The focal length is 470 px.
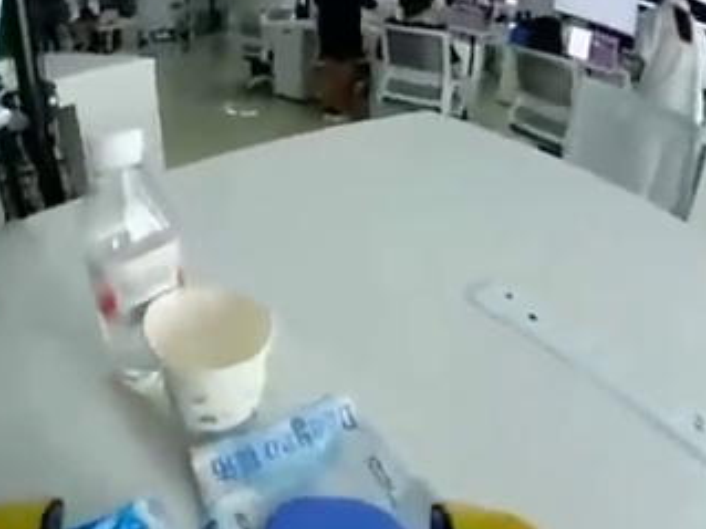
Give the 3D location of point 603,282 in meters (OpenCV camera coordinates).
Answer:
(0.301, 0.014, 0.495)

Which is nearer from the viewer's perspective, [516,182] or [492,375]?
[492,375]

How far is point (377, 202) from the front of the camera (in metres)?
0.583

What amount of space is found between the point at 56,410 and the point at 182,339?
0.127m

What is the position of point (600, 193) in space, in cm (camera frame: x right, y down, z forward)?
(46.6, -13.5, 76.4)

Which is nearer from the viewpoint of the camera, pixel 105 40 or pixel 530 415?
pixel 530 415

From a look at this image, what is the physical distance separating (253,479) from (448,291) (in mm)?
264

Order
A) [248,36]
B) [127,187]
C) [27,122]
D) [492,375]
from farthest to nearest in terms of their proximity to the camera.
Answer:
1. [248,36]
2. [27,122]
3. [492,375]
4. [127,187]

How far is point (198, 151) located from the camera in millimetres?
2711

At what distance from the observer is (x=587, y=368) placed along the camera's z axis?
36.5cm

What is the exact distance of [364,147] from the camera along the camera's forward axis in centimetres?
77.0

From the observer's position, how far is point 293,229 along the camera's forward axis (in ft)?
1.653

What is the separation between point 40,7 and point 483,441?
5.586m

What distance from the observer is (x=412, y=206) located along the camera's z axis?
1.923 ft

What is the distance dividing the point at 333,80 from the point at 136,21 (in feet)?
9.263

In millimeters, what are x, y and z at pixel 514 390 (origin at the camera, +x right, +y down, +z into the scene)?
(129, 92, 335)

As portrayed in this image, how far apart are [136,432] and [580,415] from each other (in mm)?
326

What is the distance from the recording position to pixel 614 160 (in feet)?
4.142

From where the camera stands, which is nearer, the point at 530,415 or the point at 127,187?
the point at 127,187

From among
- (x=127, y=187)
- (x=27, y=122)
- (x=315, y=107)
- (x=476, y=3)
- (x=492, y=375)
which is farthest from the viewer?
(x=315, y=107)

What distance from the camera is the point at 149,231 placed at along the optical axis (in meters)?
0.234

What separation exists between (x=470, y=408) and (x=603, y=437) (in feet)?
0.379

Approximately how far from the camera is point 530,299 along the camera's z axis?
0.442 meters
